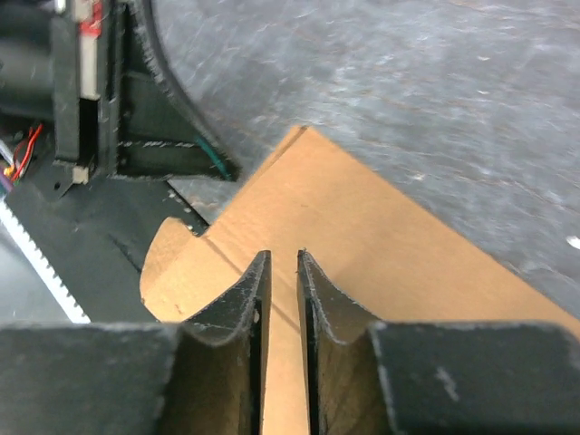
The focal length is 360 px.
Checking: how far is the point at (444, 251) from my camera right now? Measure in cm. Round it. about 18 cm
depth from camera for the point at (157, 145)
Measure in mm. about 214 mm
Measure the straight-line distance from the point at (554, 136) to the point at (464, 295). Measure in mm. about 136 mm
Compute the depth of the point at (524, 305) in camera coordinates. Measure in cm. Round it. about 16 cm
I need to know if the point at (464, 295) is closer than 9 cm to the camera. no
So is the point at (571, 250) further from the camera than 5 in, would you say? yes
